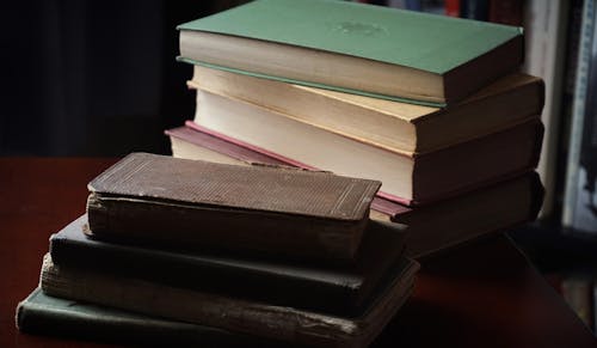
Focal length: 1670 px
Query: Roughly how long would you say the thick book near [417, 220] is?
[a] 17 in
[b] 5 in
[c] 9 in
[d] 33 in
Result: c
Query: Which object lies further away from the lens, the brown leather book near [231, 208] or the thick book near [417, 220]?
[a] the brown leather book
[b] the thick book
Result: b
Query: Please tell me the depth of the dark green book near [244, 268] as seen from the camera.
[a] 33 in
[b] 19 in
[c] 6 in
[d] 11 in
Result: a
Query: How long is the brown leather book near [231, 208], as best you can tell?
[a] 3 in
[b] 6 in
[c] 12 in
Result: b
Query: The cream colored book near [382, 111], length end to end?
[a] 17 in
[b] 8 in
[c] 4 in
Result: b
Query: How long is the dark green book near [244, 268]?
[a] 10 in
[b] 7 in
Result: b
